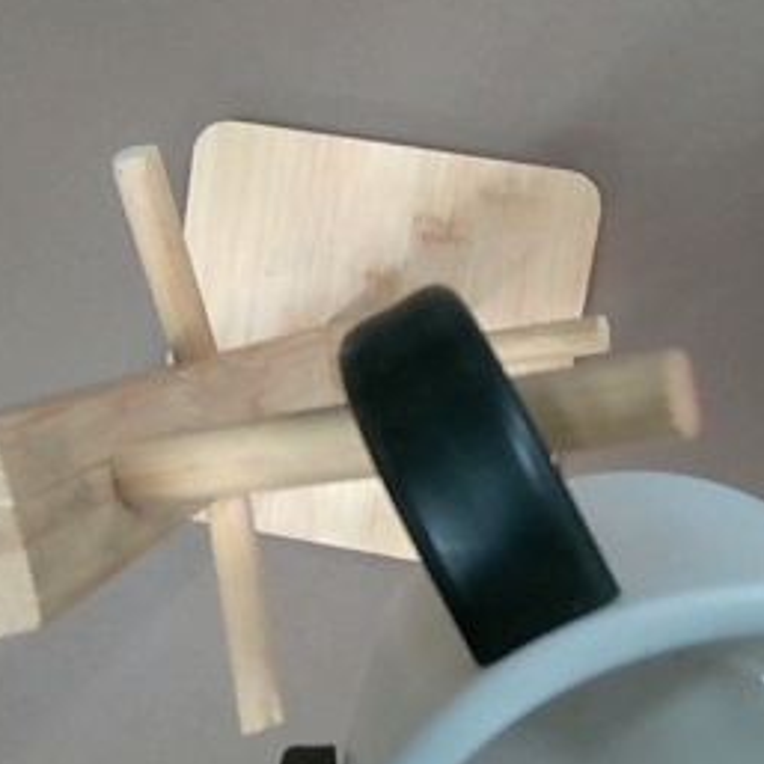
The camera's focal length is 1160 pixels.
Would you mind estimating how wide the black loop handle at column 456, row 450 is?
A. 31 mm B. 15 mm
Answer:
B. 15 mm
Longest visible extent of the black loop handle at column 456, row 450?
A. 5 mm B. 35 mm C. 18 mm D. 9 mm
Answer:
B. 35 mm
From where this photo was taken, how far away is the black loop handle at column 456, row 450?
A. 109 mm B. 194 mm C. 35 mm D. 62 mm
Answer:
A. 109 mm
